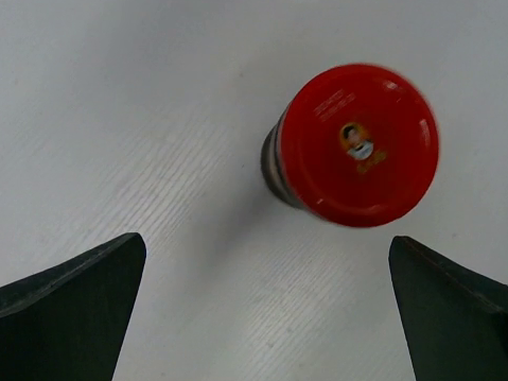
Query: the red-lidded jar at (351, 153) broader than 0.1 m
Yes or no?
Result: No
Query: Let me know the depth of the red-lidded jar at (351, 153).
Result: 16.0 cm
